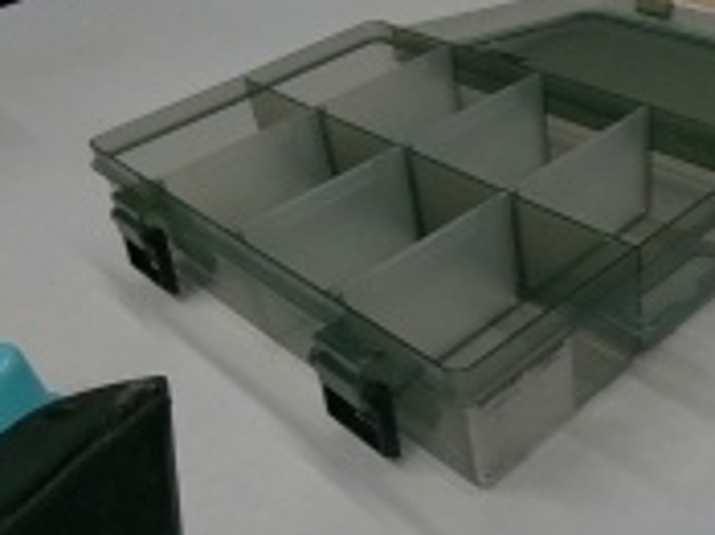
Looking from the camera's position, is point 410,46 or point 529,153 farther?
point 410,46

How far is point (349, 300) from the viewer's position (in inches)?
9.21

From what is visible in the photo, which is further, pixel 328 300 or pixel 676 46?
pixel 676 46

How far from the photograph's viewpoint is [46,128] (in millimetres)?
469

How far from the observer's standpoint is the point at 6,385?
9.66 inches

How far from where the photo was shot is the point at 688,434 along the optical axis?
0.720 ft

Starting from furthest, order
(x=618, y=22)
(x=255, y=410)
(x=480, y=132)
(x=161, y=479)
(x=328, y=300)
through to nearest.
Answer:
1. (x=618, y=22)
2. (x=480, y=132)
3. (x=255, y=410)
4. (x=328, y=300)
5. (x=161, y=479)

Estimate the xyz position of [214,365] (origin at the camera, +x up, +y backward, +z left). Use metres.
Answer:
(-0.031, -0.288, 0.043)

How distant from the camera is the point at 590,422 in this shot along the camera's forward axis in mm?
231

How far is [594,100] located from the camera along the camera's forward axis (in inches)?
11.85

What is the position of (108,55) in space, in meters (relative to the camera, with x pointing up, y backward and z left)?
(0.118, -0.541, 0.135)

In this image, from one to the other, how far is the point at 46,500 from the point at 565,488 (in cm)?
17.0

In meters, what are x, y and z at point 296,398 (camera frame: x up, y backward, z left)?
(-0.039, -0.266, 0.017)

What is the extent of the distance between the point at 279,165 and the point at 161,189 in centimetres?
4.6

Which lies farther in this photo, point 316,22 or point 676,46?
point 316,22

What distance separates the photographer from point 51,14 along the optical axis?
62.9 centimetres

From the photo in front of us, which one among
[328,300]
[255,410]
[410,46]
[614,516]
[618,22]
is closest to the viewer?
[614,516]

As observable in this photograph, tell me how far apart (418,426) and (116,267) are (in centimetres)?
16.3

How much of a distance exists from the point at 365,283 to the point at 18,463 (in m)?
0.168

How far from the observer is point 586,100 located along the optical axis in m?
0.304

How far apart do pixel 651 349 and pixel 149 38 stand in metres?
0.394

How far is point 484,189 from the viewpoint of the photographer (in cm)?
26.8

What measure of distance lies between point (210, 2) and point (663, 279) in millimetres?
436
